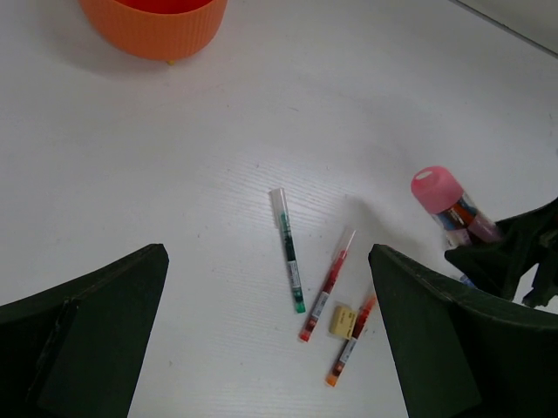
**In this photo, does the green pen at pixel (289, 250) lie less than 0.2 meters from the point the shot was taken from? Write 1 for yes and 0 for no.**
0

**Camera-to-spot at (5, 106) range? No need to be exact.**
0.32 meters

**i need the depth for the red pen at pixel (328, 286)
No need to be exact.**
0.39 meters

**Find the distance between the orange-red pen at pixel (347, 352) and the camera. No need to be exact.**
0.39 meters

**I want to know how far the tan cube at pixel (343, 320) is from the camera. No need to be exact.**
0.38 meters

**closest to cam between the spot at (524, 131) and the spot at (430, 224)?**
The spot at (430, 224)

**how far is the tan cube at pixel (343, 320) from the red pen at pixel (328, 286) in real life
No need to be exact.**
0.04 meters

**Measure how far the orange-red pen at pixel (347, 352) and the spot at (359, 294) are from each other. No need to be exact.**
0.07 meters

